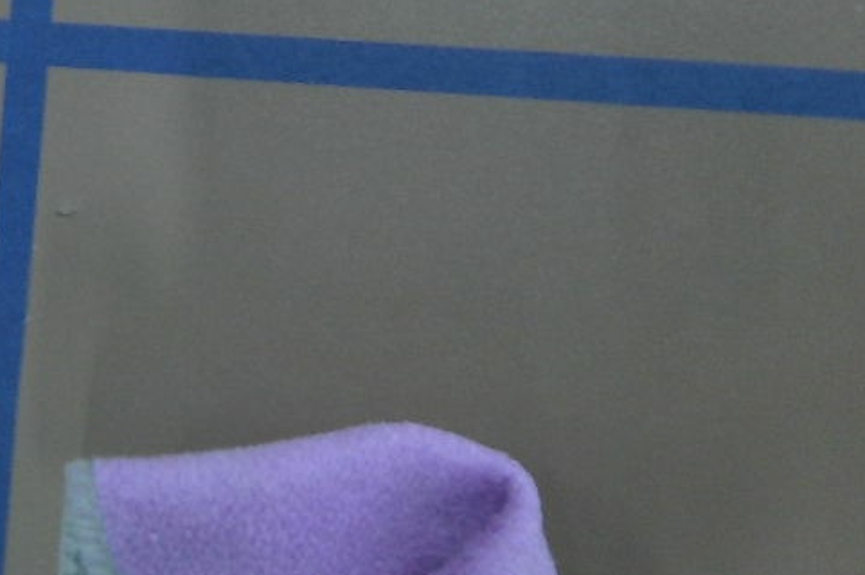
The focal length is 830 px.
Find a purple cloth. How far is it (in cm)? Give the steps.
Position in the image: (365, 541)
Edges: (107, 541), (543, 541)
Size in pixels = 543 - 107 = 436 px
Actual size: about 8.2 cm
Depth = focal length * actual size / size in pixels = 830 * 8.2 / 436 = 15.6 cm
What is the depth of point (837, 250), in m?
0.171
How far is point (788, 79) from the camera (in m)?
0.173
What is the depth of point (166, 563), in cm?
15.5
